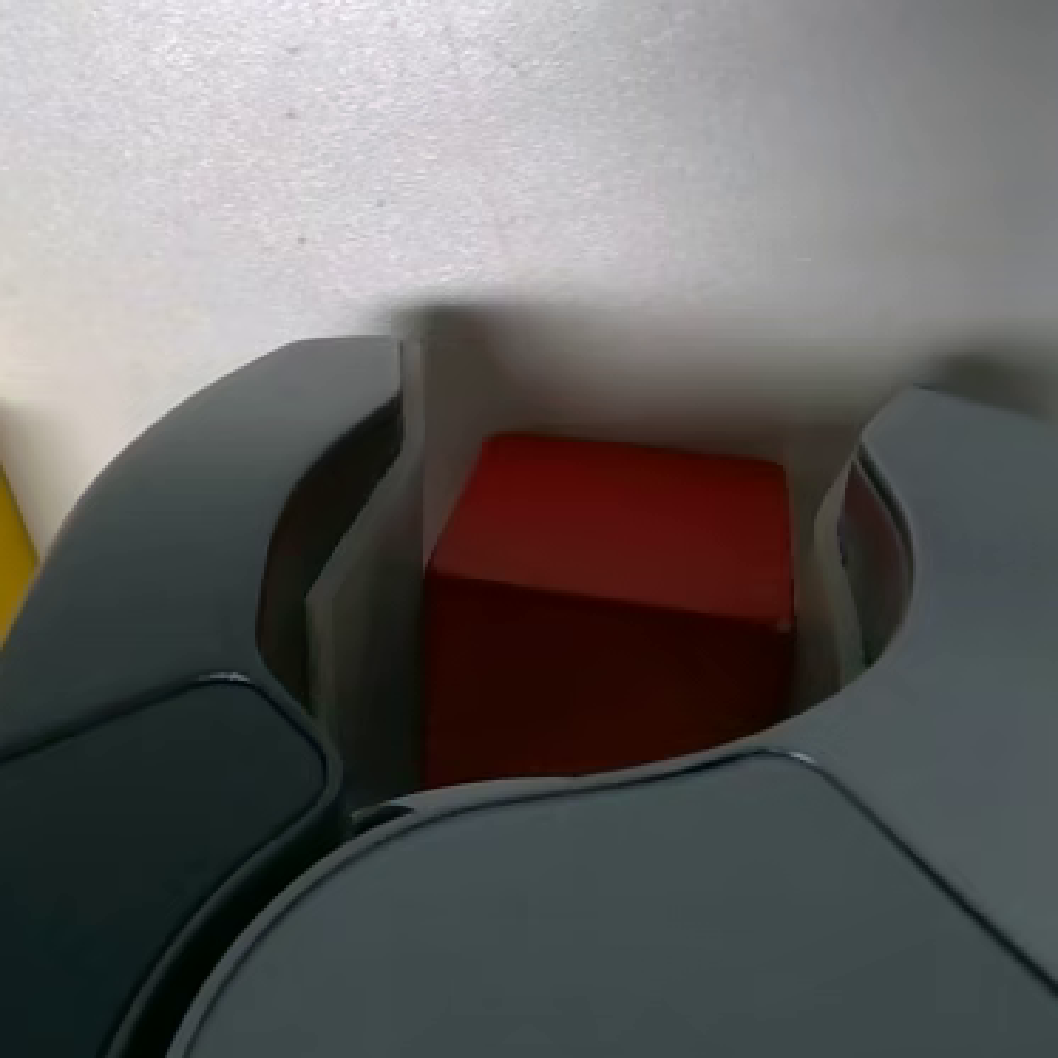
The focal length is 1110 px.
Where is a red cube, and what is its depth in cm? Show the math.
Position in the image: (608, 588)
Edge pixels: (426, 611), (792, 611)
Apparent size = 792 - 426 = 366 px
Physical size ≈ 3.8 cm
Depth = focal length × physical size / apparent size = 1110 × 3.8 / 366 = 11.5 cm
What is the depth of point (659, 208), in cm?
13.3
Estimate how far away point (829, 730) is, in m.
0.067
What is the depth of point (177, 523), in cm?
9.2
